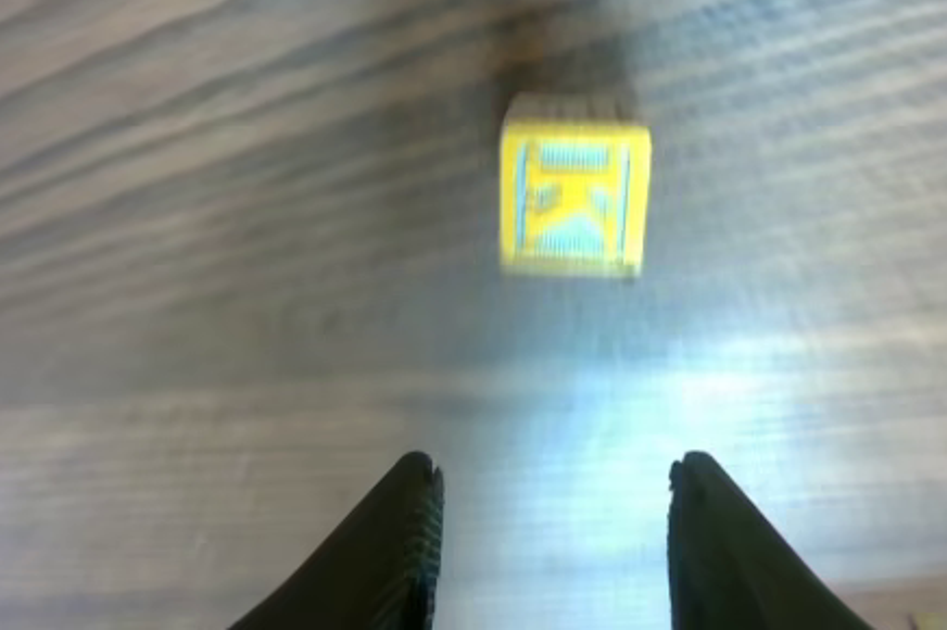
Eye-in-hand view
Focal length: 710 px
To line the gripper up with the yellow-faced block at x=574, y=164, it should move 0.006 m to the right and 0.024 m up.
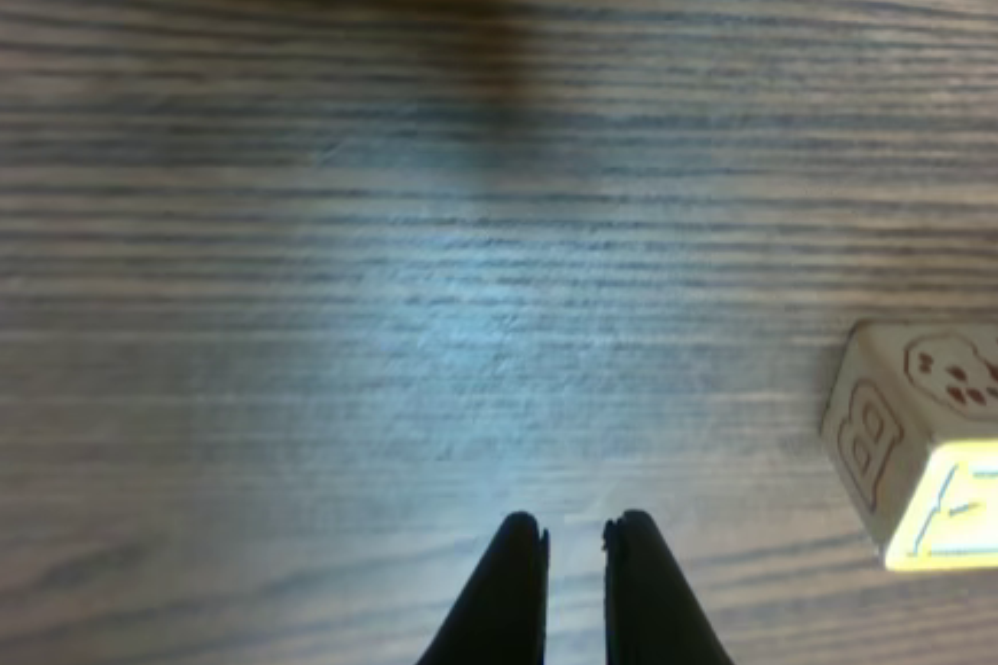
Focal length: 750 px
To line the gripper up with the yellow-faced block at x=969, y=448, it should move 0.061 m to the right and 0.003 m up.
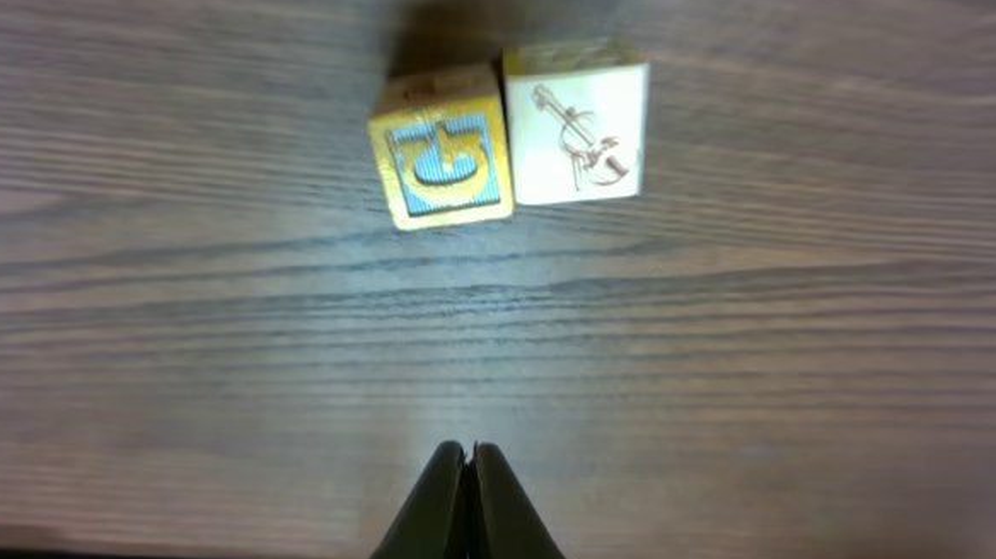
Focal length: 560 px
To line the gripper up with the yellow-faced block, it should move 0.006 m to the left and 0.051 m up.
